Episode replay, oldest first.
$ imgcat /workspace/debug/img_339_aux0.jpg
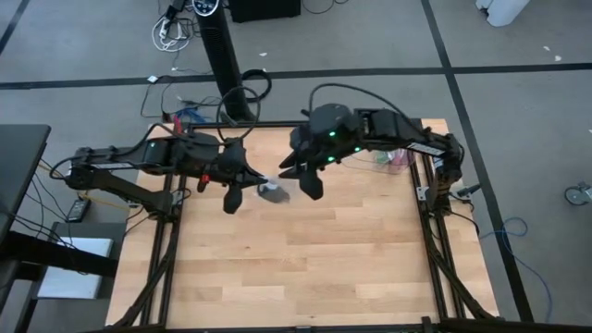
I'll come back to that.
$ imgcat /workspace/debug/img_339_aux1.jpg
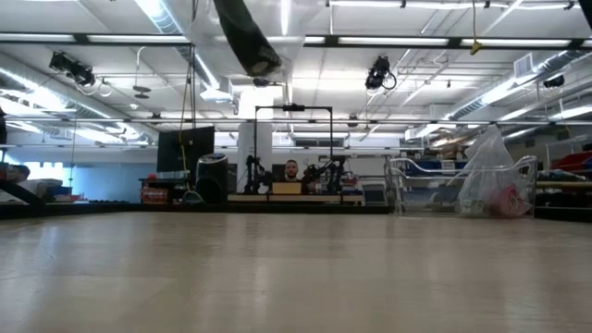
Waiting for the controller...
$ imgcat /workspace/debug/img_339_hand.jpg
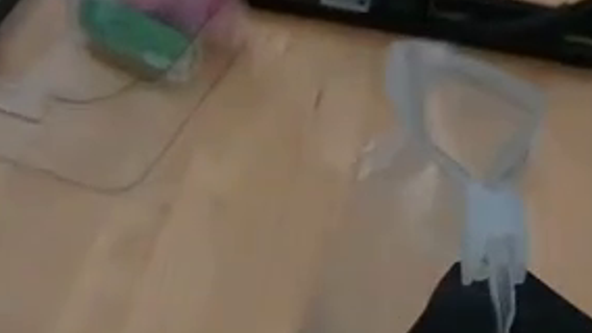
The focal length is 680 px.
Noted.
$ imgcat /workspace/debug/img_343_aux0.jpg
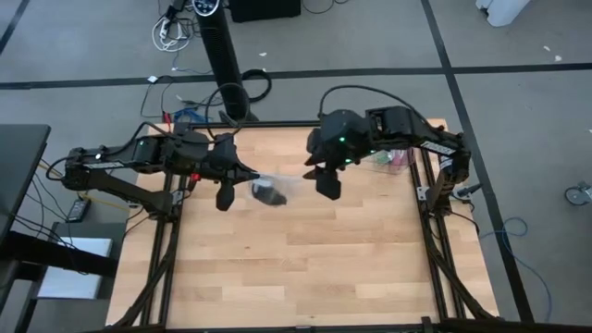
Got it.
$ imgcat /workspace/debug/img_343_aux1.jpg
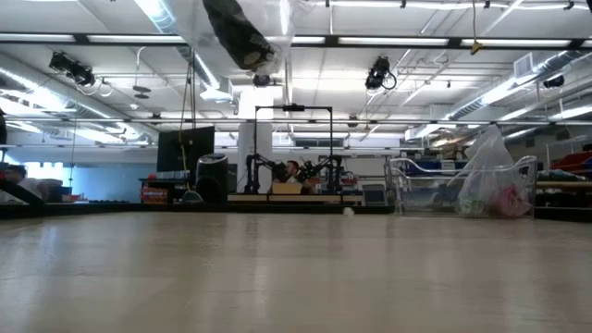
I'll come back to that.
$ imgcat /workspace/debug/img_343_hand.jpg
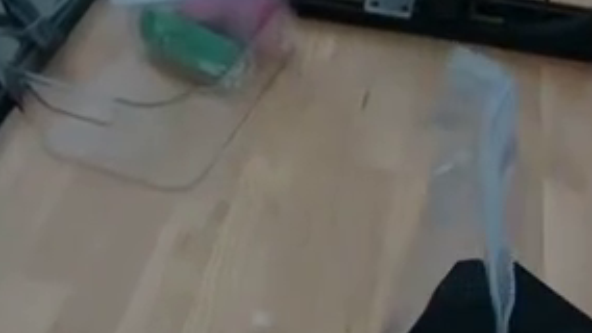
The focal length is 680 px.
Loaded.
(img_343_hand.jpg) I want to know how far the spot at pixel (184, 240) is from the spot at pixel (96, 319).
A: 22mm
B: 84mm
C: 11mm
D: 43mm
B

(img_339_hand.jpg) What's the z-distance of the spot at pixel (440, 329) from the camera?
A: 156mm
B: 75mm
B

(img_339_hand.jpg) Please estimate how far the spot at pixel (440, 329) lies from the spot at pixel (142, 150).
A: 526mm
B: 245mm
A

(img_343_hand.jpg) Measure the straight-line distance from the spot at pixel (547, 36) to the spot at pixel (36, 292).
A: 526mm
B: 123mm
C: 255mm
A

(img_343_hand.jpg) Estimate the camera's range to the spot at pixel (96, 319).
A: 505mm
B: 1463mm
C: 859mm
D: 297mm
A

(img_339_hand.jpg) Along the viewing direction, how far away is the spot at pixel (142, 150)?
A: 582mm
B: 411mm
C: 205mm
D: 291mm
A

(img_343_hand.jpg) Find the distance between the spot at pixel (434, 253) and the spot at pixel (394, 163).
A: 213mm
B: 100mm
B

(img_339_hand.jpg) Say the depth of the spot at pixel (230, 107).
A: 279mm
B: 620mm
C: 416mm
B

